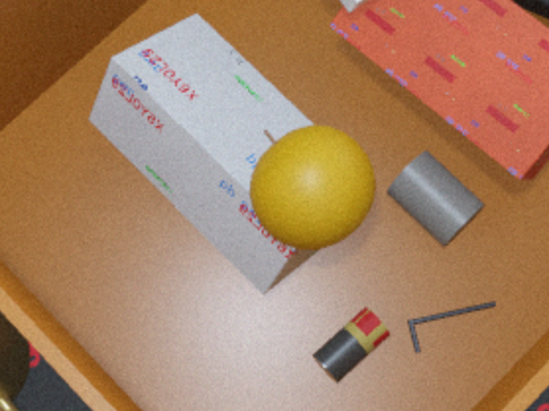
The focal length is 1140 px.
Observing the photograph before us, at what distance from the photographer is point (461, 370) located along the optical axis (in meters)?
0.795

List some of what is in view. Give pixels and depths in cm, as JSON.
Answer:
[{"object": "battery", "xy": [351, 345], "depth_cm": 77.5}]

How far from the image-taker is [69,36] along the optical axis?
0.816 m

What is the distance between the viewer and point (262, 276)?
29.84 inches

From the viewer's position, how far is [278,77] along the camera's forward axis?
852mm

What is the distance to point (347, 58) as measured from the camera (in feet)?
2.804
